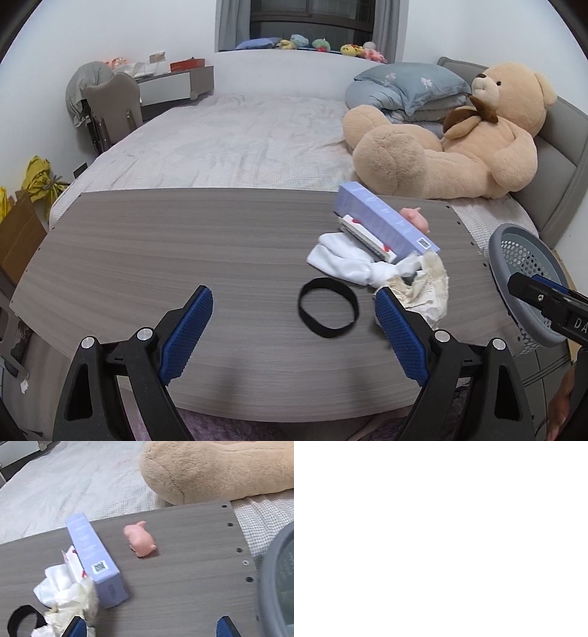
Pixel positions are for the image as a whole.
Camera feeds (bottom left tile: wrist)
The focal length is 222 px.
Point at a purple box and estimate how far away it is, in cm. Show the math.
Location: (96, 561)
Endpoints: (82, 566), (109, 553)
Apparent size = √((109 - 82)² + (566 - 553)²) = 30 px
Actual size ≈ 3.2 cm
Distance from the camera = focal length × actual size / apparent size = 222 × 3.2 / 30 = 23.7 cm
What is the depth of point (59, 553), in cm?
33.1
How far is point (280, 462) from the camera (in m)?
0.417
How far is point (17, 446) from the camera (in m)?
1.203
